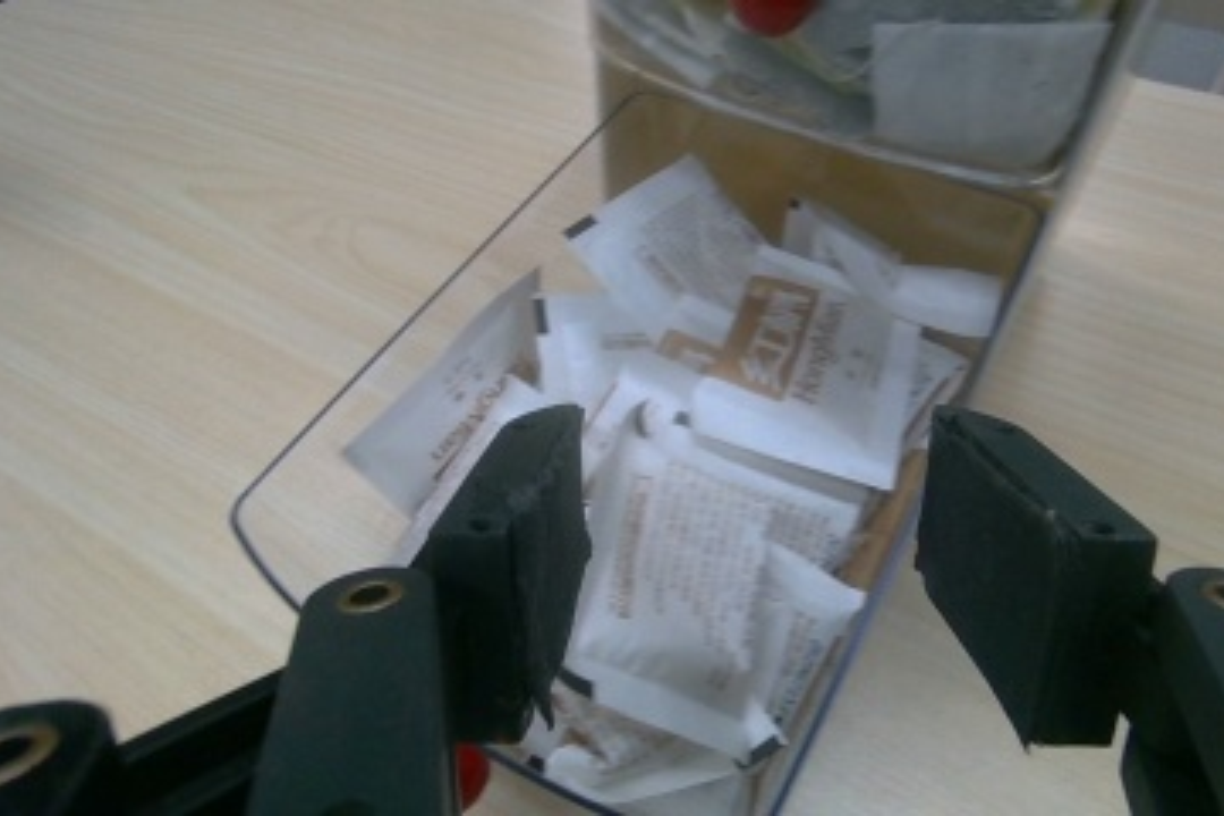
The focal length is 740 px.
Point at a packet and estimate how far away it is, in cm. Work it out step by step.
Location: (413, 436)
Opposite edges: (374, 486), (533, 322)
Size in the image = √((533 − 374)² + (486 − 322)²) = 228 px
Real size ≈ 5.7 cm
Depth = focal length × real size ÷ size in the image = 740 × 5.7 ÷ 228 = 18.5 cm
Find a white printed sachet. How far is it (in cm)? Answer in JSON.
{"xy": [668, 243], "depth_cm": 20.6}
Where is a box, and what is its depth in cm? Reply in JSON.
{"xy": [317, 525], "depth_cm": 21.7}
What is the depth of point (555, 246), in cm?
20.6
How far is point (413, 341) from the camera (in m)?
0.18
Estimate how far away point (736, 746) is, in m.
0.14
